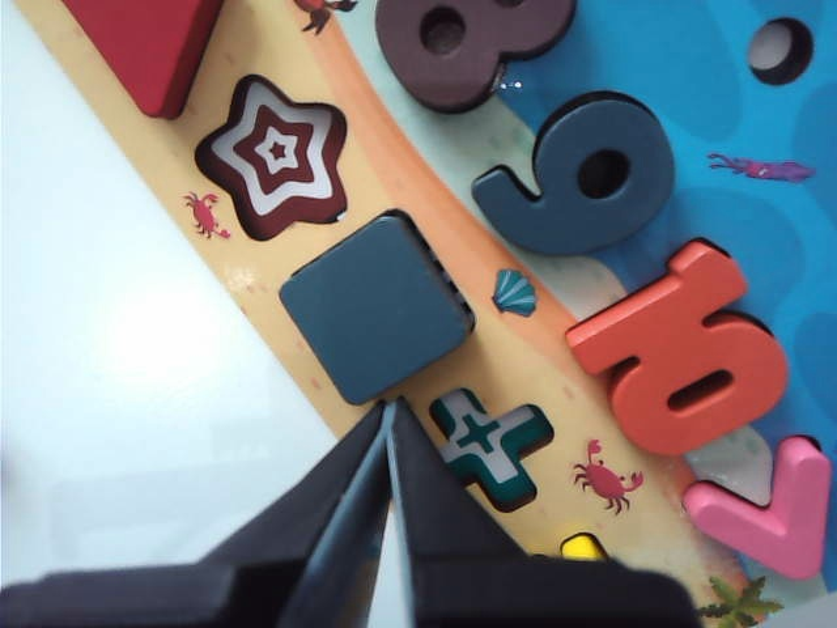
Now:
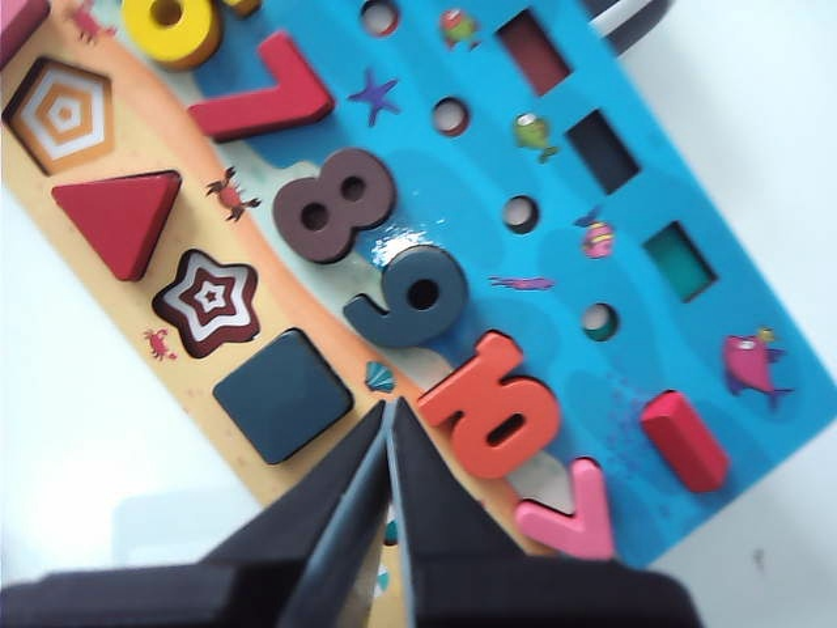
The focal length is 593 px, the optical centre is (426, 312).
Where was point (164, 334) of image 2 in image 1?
[212, 201]
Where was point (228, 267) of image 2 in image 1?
[303, 108]
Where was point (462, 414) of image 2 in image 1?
[636, 361]
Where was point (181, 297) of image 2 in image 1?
[236, 149]
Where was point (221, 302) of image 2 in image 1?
[293, 161]
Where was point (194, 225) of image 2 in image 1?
[255, 37]
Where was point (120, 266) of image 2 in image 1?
[148, 94]
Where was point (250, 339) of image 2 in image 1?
[333, 220]
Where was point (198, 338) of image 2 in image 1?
[259, 211]
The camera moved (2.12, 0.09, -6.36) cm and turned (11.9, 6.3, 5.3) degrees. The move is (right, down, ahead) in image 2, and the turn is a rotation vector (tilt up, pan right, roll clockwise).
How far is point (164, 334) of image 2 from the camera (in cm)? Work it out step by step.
In image 1: (212, 201)
Lens distortion: small
Without the rotation = (212, 201) rotated by (-11.9, -6.3, -5.3) degrees = (134, 347)
Disparity in x = 134 − 164 = -30 px
Pixels from centre = 134 − 426 = -292 px
Depth = (focal length × move right − pixels from centre × move ahead) / disparity = (593 × 2.12 − (-292) × (-6.36)) / (-30) = (1257.16 − 1857.12) / (-30) = -599.96 / (-30) = 20.0 cm
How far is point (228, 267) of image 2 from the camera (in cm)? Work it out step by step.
In image 1: (303, 108)
Lens distortion: small
Without the rotation = (303, 108) rotated by (-11.9, -6.3, -5.3) degrees = (228, 249)
Disparity in y = 249 − 267 = -18 px
Pixels from centre = 249 − 312 = -63 px
Depth = (focal length × move down − pixels from centre × move ahead) / disparity = (593 × 0.09 − (-63) × (-6.36)) / (-18) = (53.37 − 400.68) / (-18) = -347.31 / (-18) = 19.3 cm
